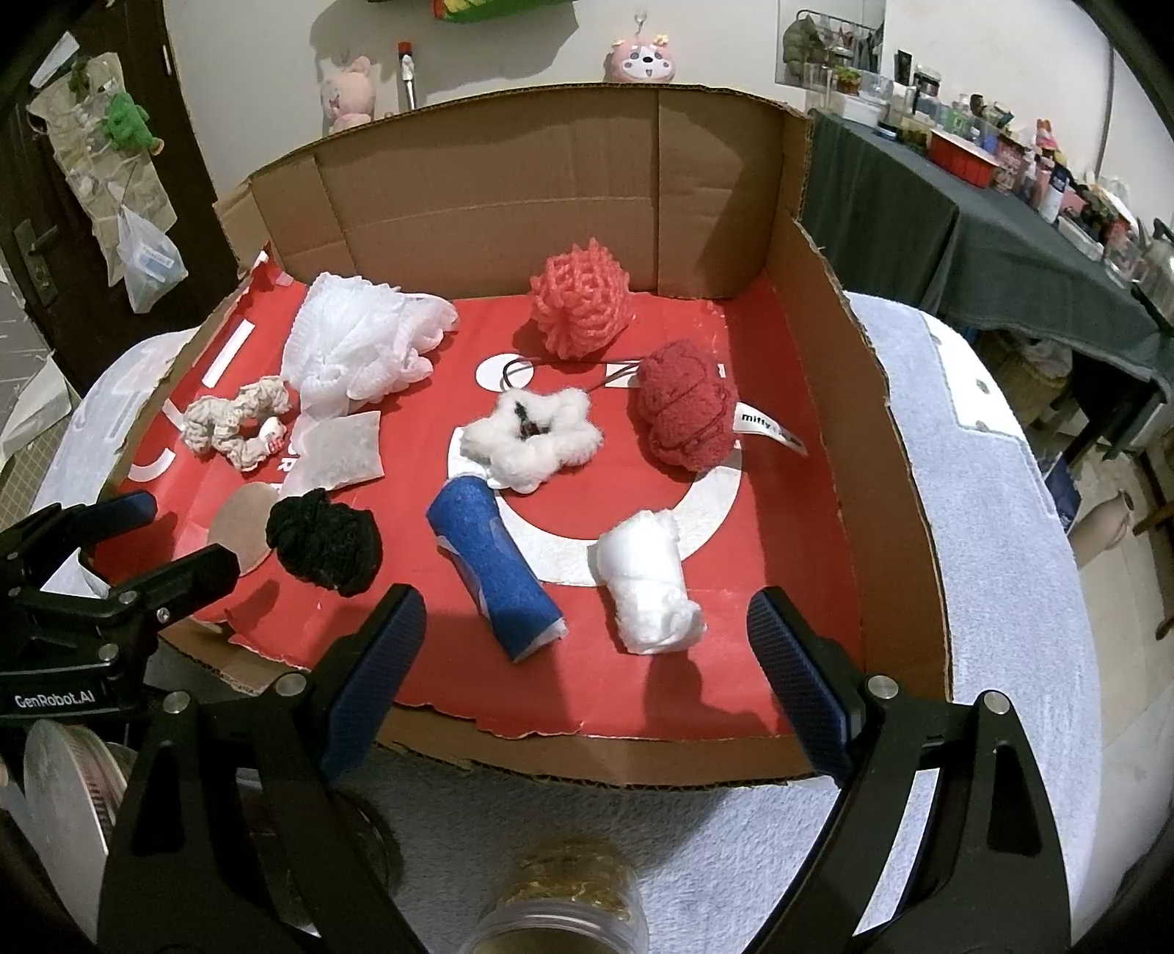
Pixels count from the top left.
**The white wad at (650, 583) width in centimetres? Return JSON.**
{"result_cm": 2.6}

**In terms of distance to the camera, which is greater: the dark red plush at (686, 414) or the white wad at (650, 583)? Return JSON.**
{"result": "dark red plush"}

**What distance is the blue foam roll at (495, 569) from the camera at in centimetres? Return JSON.**
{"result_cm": 15.9}

